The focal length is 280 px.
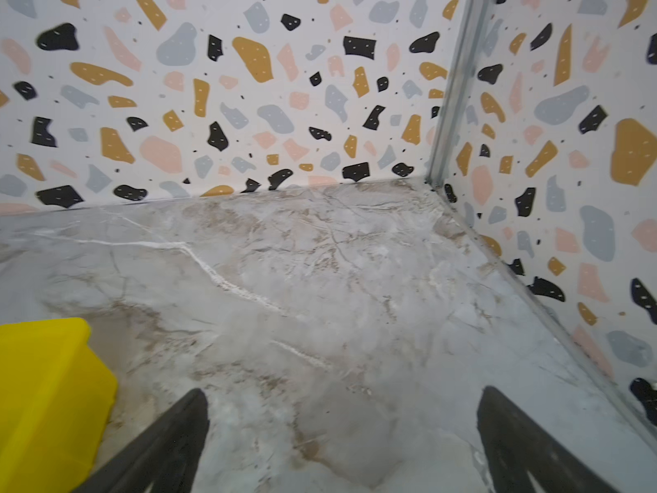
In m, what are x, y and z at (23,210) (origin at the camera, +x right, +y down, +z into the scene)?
(-0.488, -0.054, 0.474)

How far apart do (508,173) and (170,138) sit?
526 mm

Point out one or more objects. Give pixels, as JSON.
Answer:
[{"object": "bin", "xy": [27, 384]}]

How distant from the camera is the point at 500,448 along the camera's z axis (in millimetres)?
79

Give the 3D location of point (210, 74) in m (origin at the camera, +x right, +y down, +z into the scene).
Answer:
(-0.170, -0.234, 0.410)

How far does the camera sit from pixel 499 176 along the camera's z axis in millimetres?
420

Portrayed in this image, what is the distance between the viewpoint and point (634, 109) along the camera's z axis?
254 mm

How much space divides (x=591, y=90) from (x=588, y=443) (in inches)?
12.90

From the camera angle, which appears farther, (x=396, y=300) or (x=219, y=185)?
(x=219, y=185)

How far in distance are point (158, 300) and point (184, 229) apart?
122 mm

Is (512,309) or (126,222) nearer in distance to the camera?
(512,309)

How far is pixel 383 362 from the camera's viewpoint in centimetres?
26.5

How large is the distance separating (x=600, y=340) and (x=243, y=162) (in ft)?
1.811

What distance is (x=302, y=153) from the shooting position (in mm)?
501

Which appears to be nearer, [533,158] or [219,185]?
[533,158]

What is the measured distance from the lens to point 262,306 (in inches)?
12.35

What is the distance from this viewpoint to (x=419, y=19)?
41.2cm

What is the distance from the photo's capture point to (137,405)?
0.244 m
